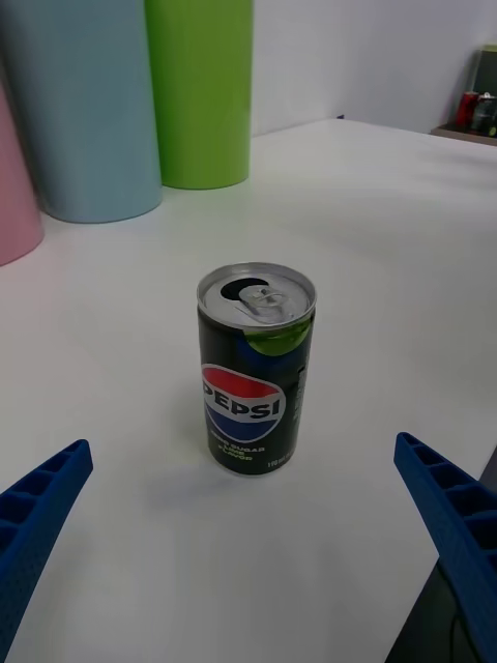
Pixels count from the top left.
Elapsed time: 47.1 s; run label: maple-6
Q1. Is the surface at (x=265, y=459) or the can at (x=255, y=372) the nearer one? Reply in plain English.
A1. The can at (x=255, y=372) sits closer.

Q2. Ranking the surface at (x=22, y=218) and the surface at (x=176, y=508) by distance from the camera, which comes out farther? Reply in plain English.
A2. Looks like the surface at (x=22, y=218).

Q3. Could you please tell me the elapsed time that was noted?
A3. The elapsed time noted was 47.1 s.

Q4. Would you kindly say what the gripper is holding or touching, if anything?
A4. Nothing at the moment.

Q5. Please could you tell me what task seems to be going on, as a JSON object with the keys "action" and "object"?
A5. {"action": "reaching to grasp", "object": "Pepsi can"}

Q6. What's the distance from my viewpoint to the surface at (x=100, y=425)? Reply in plain English.
A6. Roughly 24.7 cm from the viewpoint.

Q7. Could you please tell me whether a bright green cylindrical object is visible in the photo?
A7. Yes, it is.

Q8. how much further back is the surface at (x=374, y=130) compared to the surface at (x=154, y=286)
Reply in plain English.
A8. By about 50.5 cm.

